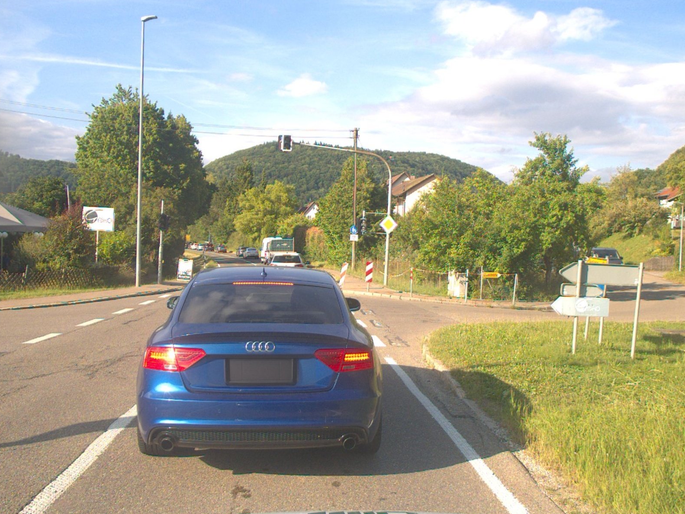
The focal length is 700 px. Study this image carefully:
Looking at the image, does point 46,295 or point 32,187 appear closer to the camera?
point 46,295

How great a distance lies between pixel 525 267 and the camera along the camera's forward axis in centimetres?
2775

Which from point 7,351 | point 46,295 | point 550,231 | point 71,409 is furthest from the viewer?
point 550,231

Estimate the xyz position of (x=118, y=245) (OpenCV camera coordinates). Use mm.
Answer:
(-12457, -620, 38534)

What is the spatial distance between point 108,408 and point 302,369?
311 centimetres

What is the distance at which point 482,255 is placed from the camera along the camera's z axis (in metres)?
27.8

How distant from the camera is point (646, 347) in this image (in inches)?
533

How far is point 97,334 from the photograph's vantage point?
524 inches

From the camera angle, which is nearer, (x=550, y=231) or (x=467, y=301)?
(x=467, y=301)

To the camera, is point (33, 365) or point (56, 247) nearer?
point (33, 365)

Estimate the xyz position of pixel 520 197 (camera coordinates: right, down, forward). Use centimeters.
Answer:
(705, -223, 2779)

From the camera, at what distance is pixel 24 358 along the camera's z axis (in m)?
10.3

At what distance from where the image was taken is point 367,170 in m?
53.8

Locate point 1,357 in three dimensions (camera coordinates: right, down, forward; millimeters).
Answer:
(-5191, 1450, 10546)

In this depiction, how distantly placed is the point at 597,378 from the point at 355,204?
42.8m

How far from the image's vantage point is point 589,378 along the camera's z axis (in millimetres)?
8991

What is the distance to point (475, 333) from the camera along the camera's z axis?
12652 millimetres

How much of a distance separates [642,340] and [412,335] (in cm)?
508

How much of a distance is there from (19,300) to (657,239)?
5395 cm

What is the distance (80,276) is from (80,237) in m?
1.53

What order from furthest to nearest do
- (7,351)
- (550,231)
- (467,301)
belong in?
(550,231), (467,301), (7,351)

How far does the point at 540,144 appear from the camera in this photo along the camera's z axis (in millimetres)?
28974

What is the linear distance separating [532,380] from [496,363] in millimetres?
989
